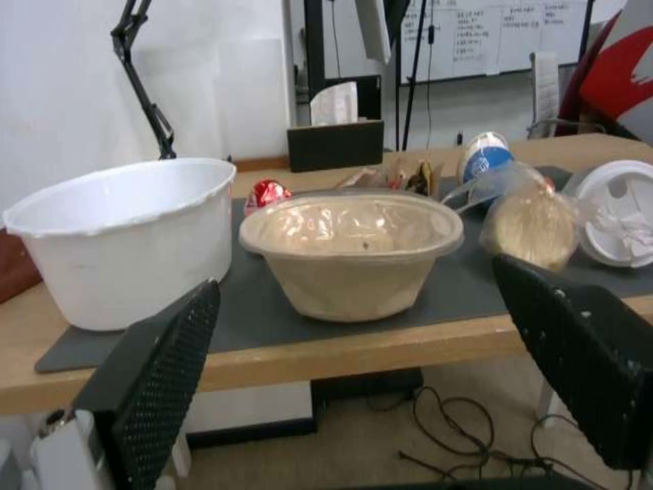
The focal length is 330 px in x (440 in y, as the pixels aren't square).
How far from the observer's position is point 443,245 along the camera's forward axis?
0.881ft

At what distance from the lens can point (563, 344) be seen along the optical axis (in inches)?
3.24

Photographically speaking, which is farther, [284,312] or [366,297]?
[284,312]

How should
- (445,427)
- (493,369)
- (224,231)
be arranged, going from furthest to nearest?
(493,369), (445,427), (224,231)

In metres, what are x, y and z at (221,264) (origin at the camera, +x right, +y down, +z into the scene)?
(-0.123, 0.013, 0.382)

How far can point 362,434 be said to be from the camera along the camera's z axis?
45.58 inches

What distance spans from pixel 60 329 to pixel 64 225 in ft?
0.34

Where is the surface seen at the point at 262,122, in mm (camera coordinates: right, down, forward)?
(-160, -237, 818)

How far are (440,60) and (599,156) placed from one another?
7.027 ft

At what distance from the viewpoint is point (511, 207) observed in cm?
34.1

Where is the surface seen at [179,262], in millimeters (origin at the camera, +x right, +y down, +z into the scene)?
(-145, 9, 324)

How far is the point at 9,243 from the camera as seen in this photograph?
1.503 feet

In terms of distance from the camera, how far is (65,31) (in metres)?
0.76

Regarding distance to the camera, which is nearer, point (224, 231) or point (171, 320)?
point (171, 320)

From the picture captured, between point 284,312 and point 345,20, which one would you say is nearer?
point 284,312

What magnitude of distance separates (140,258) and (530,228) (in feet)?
1.22

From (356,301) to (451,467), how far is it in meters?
0.97

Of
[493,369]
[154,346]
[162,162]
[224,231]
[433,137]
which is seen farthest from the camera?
[433,137]

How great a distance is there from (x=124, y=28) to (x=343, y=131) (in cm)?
49.1

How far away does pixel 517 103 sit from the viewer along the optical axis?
3.00m

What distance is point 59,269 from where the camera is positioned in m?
0.29

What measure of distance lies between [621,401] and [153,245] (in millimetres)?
320

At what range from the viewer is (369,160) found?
31.75 inches
